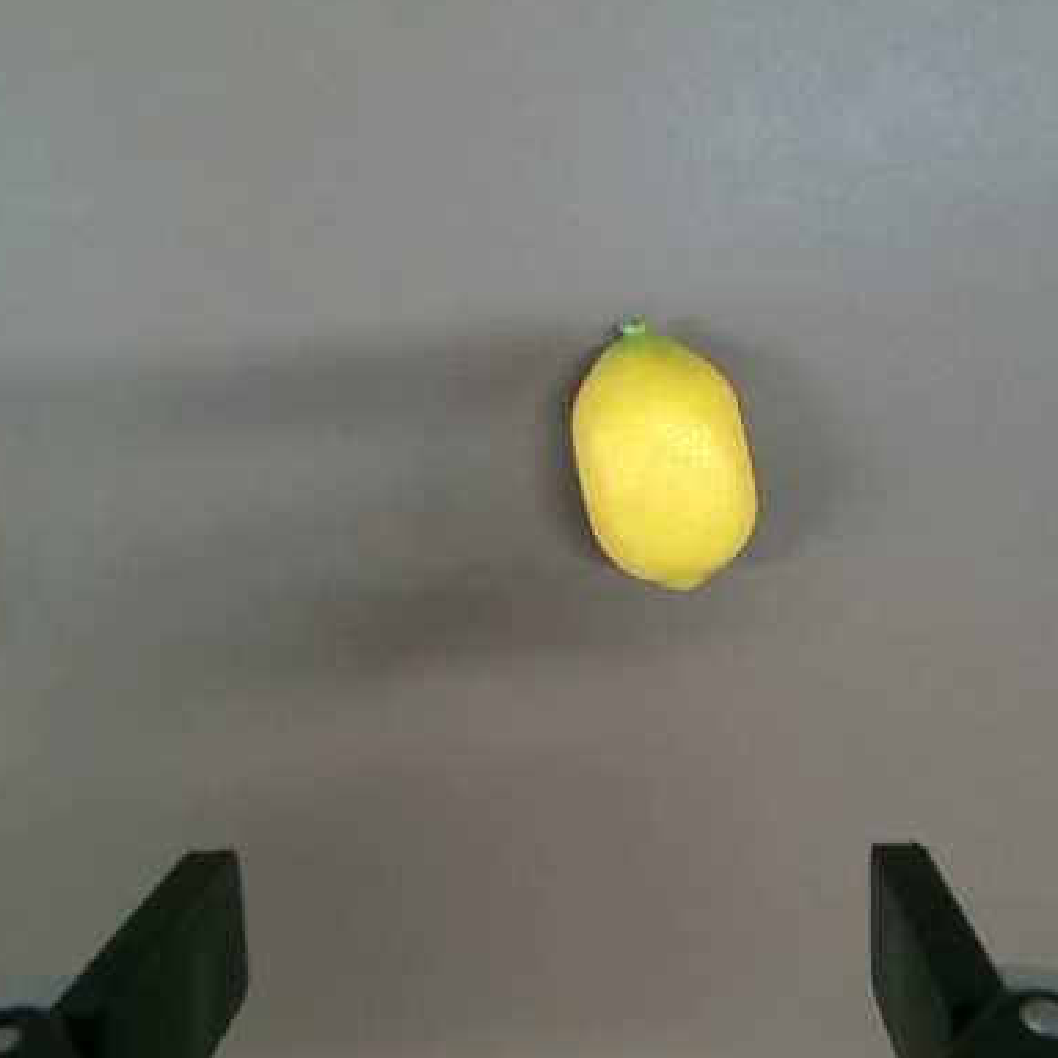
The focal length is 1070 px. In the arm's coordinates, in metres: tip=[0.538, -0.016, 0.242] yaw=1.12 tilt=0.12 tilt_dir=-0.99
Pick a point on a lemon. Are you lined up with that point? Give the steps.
Lemon: pixel (668, 461)
Where the gripper would land: (626, 523)
Offset right in the image ≈ 0.014 m
Offset up in the image ≈ 0.021 m
Image right, in the arm's axes = (cos(yaw), sin(yaw)) = (cos(1.12), sin(1.12)) = (0.436, 0.900)
Image up, in the arm's axes = (-sin(yaw), cos(yaw)) = (-0.900, 0.436)
Move = offset right · image right + offset up · image up = 0.014 · (0.436, 0.900) + 0.021 · (-0.900, 0.436) = (-0.013, 0.022) m
New position = tip + move = (0.538, -0.016) + (-0.013, 0.022) = (0.525, 0.006) m
Length of the move = √((-0.013)² + 0.022²) = 0.026 m
Lined up (within 0.02 m)? 0.026 ≥ 0.02, so no
